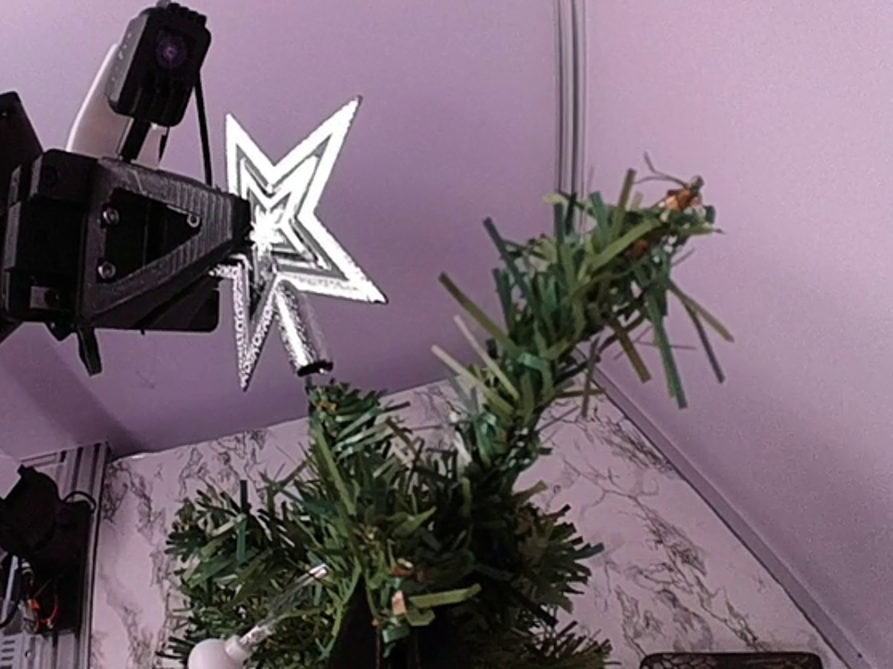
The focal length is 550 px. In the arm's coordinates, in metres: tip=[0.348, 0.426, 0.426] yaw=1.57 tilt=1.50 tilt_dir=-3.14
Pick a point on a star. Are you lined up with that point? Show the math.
Star: at (298, 256)
Spot straight below the gripper: (395, 589)
Offset right in the picture ≈ -0.024 m
Offset up in the picture ≈ 0.087 m
Picture right, in the arm's axes = (cos(yaw), sin(yaw)) = (cos(1.57), sin(1.57)) = (0.001, 1.000)
Picture up, in the arm's axes = (-sin(yaw), cos(yaw)) = (-1.000, 0.001)
Move = offset right * picture right + offset up * picture up = -0.024 * (0.001, 1.000) + 0.087 * (-1.000, 0.001) = (-0.087, -0.024) m
Goal = tip + move = (0.348, 0.426) + (-0.087, -0.024) = (0.261, 0.402) m
Distance to move = sqrt((-0.087)^2 + (-0.024)^2) = 0.090 m
Lined up (within 0.02 m)? 0.090 >= 0.02, so no
